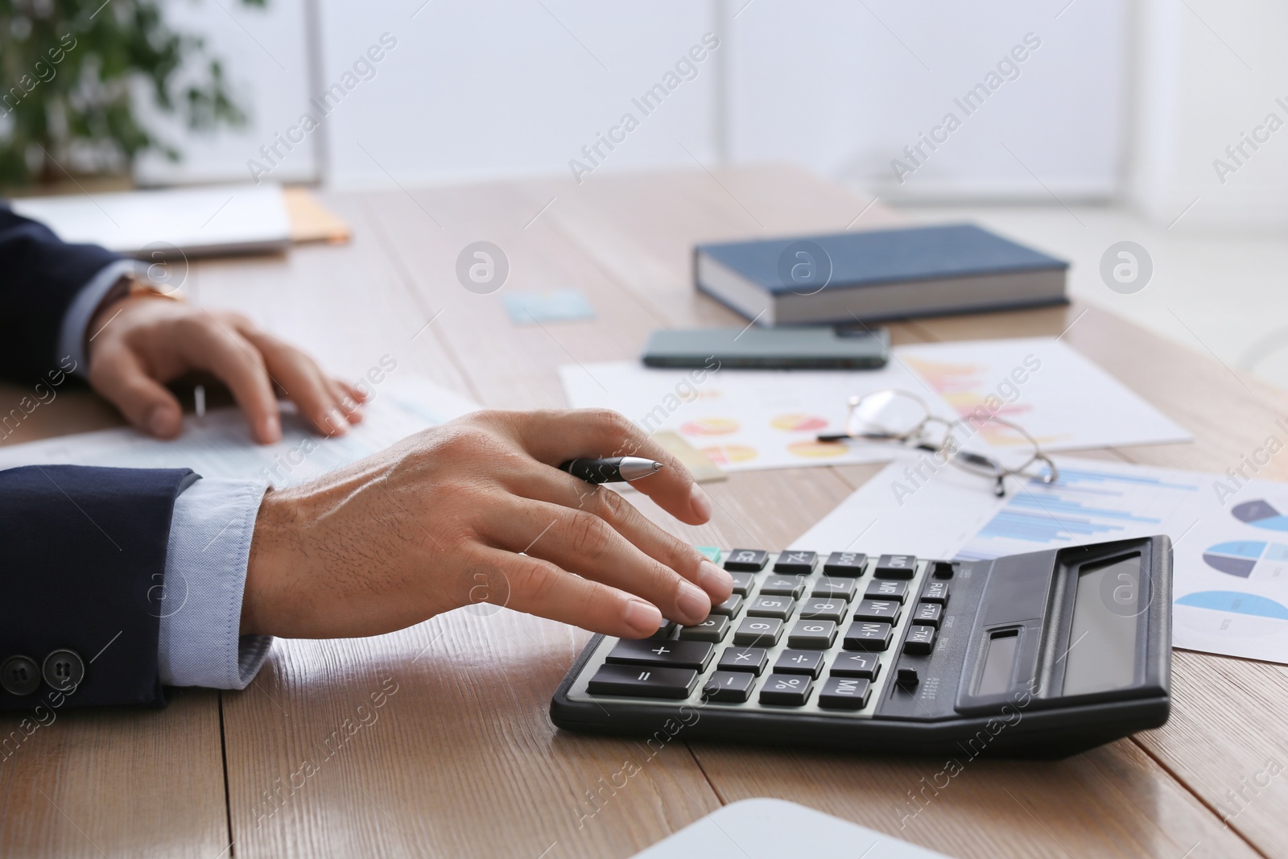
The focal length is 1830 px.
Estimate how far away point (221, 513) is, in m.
0.684
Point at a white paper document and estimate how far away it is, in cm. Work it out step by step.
Location: (822, 399)
Endpoints: (575, 405), (1178, 425)
Size in pixels = √((1178 - 575)² + (425 - 405)²) = 603 px
Physical size ≈ 29.6 cm
Depth = focal length × physical size / size in pixels = 1830 × 29.6 / 603 = 89.8 cm
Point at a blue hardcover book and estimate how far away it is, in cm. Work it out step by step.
Location: (879, 276)
Endpoints: (695, 278), (1067, 270)
Size in pixels = √((1067 - 695)² + (278 - 270)²) = 372 px
Physical size ≈ 21.1 cm
Depth = focal length × physical size / size in pixels = 1830 × 21.1 / 372 = 103.8 cm
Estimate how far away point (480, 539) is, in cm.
66.8
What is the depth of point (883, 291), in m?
1.022
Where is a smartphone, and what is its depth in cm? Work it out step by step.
Location: (769, 347)
Endpoints: (646, 347), (888, 347)
Size in pixels = 888 - 646 = 242 px
Physical size ≈ 12.7 cm
Depth = focal length × physical size / size in pixels = 1830 × 12.7 / 242 = 96.0 cm
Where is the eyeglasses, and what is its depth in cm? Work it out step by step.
Location: (944, 437)
Endpoints: (849, 408), (1058, 470)
Size in pixels = √((1058 - 849)² + (470 - 408)²) = 218 px
Physical size ≈ 10.1 cm
Depth = focal length × physical size / size in pixels = 1830 × 10.1 / 218 = 84.8 cm
